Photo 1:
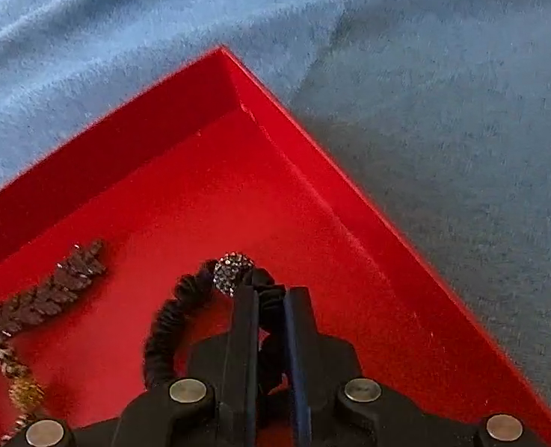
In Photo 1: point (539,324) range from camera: 133 mm.
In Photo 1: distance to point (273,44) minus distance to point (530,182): 50 mm.
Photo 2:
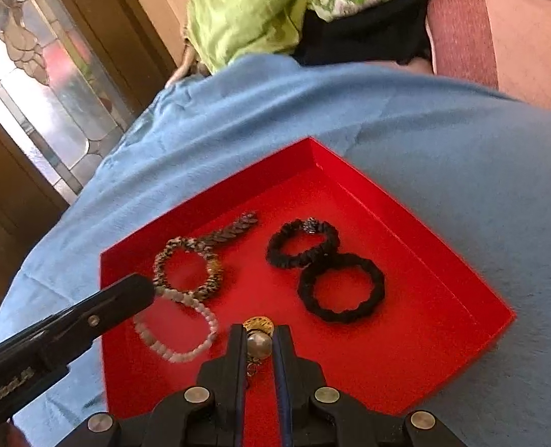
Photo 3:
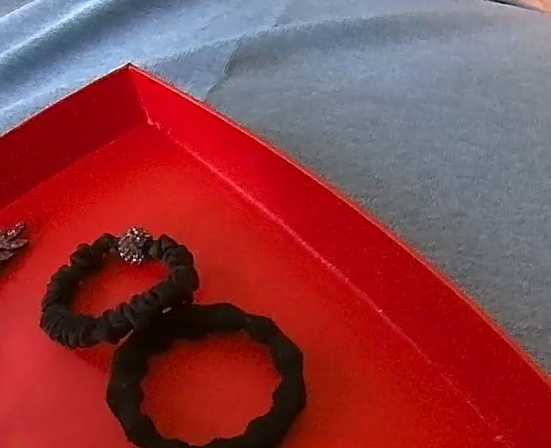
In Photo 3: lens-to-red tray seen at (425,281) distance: 132 mm.
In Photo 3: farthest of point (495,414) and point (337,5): Point (337,5).
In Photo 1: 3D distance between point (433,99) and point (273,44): 79 mm.
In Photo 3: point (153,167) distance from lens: 219 mm.
